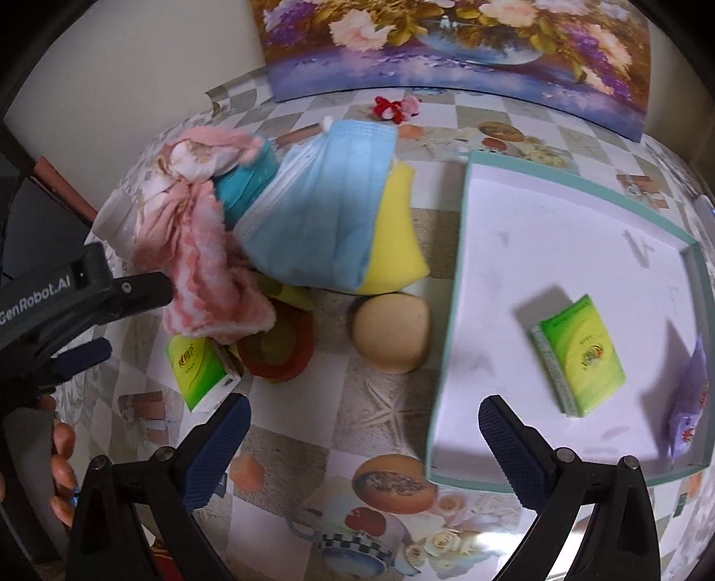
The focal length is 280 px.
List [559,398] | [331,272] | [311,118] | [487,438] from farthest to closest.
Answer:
[311,118]
[559,398]
[331,272]
[487,438]

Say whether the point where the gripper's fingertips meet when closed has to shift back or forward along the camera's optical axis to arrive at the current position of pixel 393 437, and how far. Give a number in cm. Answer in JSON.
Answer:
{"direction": "forward", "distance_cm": 2.5}

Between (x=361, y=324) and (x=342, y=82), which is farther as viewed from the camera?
(x=342, y=82)

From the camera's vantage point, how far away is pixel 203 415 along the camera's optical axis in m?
0.18

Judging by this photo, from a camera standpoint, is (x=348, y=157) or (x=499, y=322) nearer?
(x=348, y=157)

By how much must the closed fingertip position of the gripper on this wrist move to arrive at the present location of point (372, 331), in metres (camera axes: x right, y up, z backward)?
(0.005, 0.026, -0.034)

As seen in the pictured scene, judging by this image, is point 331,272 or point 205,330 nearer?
point 331,272

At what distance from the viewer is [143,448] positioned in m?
0.18

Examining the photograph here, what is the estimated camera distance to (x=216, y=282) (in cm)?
13.8

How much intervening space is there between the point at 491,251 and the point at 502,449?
0.466ft

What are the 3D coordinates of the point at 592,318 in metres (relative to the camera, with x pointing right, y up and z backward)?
(0.141, -0.002, -0.124)

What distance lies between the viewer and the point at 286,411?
17.1 centimetres

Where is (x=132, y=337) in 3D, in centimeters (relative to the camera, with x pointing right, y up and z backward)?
(-25.8, -2.5, -22.7)

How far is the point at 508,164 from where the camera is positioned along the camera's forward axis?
176 millimetres

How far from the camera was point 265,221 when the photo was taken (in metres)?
0.13

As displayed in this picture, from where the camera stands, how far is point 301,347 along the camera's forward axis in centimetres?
17.1

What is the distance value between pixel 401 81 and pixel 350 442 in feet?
1.38

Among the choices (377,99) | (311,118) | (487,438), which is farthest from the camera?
(311,118)

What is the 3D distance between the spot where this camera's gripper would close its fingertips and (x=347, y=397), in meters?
0.04

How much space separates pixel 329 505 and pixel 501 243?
21.7 cm

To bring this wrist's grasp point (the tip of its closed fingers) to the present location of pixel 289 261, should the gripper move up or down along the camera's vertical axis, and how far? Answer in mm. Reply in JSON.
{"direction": "up", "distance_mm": 61}

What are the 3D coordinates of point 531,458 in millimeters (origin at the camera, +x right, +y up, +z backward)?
(51, -43, -62)

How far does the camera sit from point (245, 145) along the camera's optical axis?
0.382ft

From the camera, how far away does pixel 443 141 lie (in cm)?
22.7

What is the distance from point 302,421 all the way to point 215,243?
12.2cm

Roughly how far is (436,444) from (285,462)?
0.324ft

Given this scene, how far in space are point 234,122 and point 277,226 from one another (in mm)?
393
